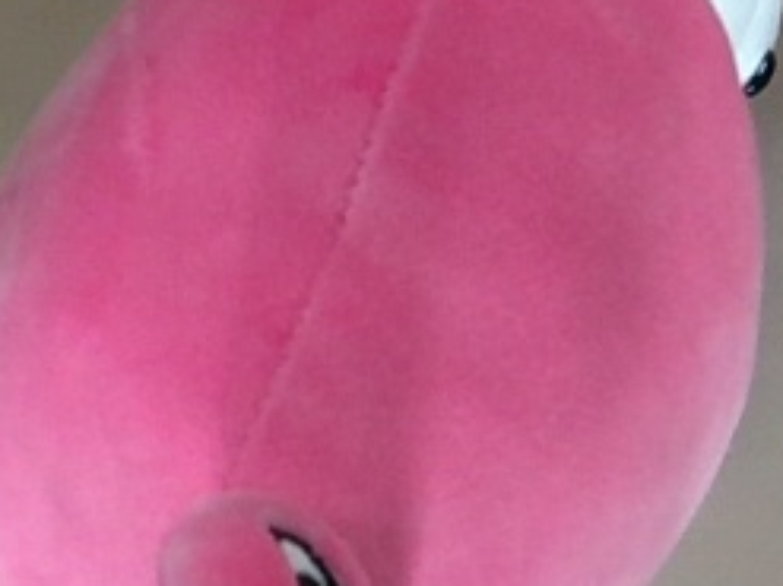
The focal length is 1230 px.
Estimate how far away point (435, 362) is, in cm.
16.7
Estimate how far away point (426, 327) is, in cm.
16.8
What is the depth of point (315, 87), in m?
0.177
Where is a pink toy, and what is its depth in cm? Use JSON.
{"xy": [369, 251], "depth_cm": 16.9}
